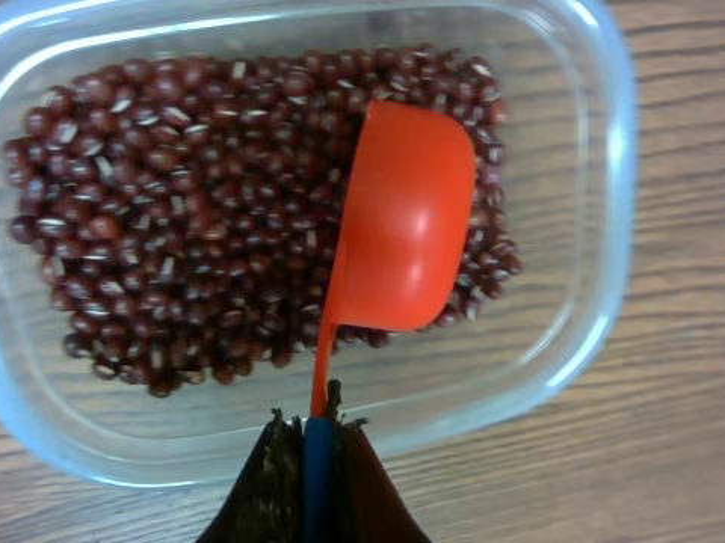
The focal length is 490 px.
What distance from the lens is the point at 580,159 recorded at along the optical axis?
0.202 m

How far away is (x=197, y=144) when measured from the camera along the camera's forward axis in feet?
0.437

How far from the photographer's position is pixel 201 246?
139mm

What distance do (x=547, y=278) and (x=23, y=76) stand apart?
20.9cm

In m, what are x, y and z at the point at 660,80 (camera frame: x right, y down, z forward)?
(0.118, -0.076, 0.201)

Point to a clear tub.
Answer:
(589, 302)

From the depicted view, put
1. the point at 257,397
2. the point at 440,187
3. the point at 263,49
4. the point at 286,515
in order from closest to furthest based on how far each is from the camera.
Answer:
the point at 286,515 → the point at 440,187 → the point at 263,49 → the point at 257,397

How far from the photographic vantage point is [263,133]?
0.461ft

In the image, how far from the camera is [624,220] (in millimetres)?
215

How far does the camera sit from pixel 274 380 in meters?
0.198

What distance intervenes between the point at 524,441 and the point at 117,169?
8.28 inches

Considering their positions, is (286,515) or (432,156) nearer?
(286,515)

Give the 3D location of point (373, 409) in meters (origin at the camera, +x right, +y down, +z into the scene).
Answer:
(0.004, 0.060, 0.213)

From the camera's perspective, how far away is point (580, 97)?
7.67 inches

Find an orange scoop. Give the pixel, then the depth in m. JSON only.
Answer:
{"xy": [405, 219], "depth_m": 0.119}

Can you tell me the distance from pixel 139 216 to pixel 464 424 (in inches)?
6.56

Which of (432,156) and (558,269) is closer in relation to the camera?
(432,156)

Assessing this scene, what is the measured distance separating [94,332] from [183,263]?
33mm

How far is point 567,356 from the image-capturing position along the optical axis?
0.229m
